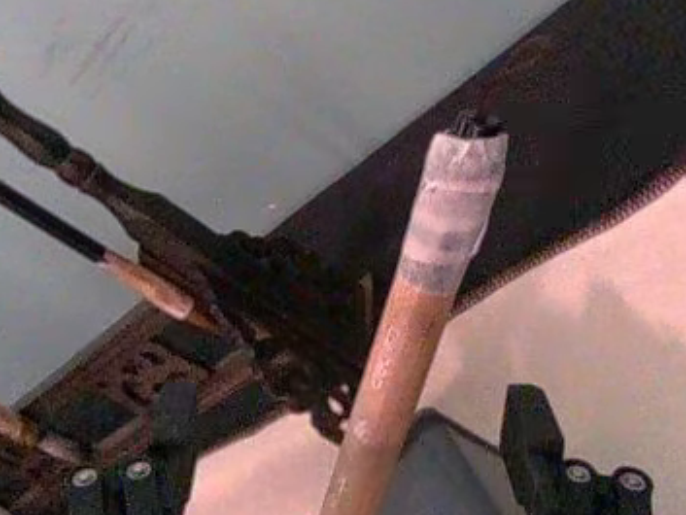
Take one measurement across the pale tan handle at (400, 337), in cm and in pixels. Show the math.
Actual size ≈ 1.3 cm
Edge pixels: (375, 330), (436, 349)
Apparent size = sqrt((436 - 375)^2 + (349 - 330)^2) = 64 px
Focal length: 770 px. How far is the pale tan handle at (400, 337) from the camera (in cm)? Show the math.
Distance = focal length * actual size / apparent size = 770 * 1.3 / 64 = 15.6 cm
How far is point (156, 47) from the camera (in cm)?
42.7
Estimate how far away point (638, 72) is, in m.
0.320
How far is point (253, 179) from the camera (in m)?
0.485
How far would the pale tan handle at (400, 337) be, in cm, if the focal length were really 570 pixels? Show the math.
Distance = focal length * actual size / apparent size = 570 * 1.3 / 64 = 11.6 cm
